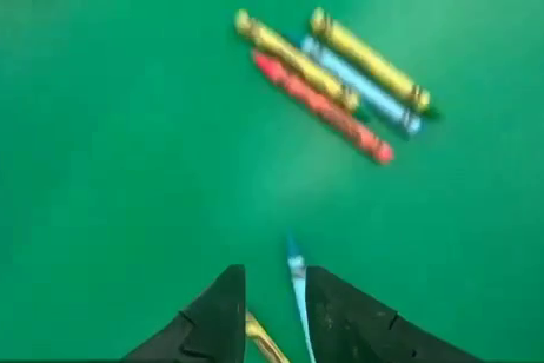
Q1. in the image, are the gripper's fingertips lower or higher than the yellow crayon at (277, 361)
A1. Higher

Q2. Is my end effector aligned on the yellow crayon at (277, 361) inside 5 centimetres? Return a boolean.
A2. False

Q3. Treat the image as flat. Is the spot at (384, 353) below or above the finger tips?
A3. Below

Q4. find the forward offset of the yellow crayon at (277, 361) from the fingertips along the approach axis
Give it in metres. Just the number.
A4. 0.071

